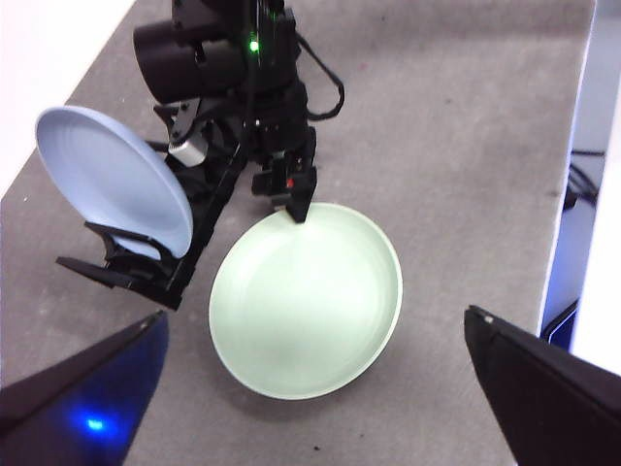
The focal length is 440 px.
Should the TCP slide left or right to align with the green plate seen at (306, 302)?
left
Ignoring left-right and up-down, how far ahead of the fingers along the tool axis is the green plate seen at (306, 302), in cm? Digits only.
28.3
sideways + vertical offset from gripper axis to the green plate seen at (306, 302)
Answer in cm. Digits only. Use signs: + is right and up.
(-1.2, -15.2)
